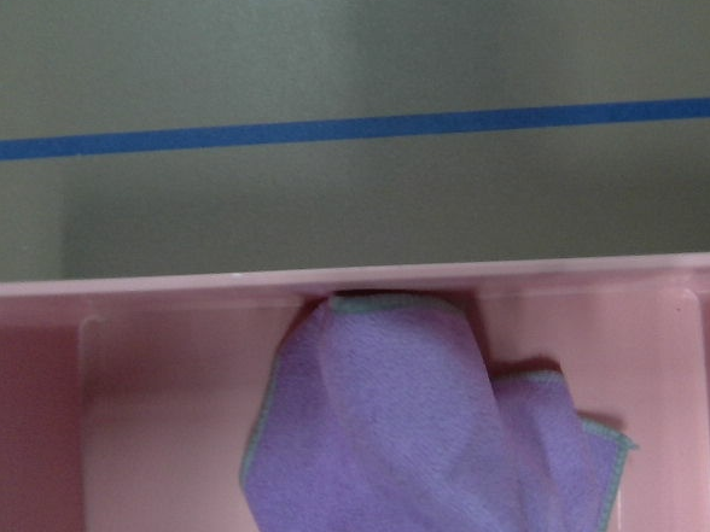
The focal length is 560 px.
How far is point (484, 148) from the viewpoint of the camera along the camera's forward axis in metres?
0.277

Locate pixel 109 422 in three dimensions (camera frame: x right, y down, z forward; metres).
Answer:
(-0.118, 0.076, 0.271)

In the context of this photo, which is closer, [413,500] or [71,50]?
[413,500]

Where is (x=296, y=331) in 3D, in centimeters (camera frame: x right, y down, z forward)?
(-2.8, 3.1, 26.4)

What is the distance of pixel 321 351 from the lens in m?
0.208

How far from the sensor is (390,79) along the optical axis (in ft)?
0.916

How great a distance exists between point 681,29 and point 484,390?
0.213 metres

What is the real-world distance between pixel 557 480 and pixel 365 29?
9.06 inches

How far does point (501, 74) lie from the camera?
0.278m

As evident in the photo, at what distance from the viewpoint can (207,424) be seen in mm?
271

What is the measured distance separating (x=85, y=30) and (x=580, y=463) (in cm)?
31.5

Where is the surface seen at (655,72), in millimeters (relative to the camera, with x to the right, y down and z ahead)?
(150, -97, 276)

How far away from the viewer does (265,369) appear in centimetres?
27.2

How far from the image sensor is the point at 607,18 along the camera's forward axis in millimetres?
278

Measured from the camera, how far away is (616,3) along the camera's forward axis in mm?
279

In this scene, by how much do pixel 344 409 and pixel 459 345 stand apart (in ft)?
0.161

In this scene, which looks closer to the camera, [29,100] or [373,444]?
[373,444]

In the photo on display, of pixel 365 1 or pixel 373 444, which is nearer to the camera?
pixel 373 444

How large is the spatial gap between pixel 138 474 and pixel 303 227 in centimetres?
14.3

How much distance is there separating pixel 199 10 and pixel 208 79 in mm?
36

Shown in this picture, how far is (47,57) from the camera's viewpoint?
28.4cm
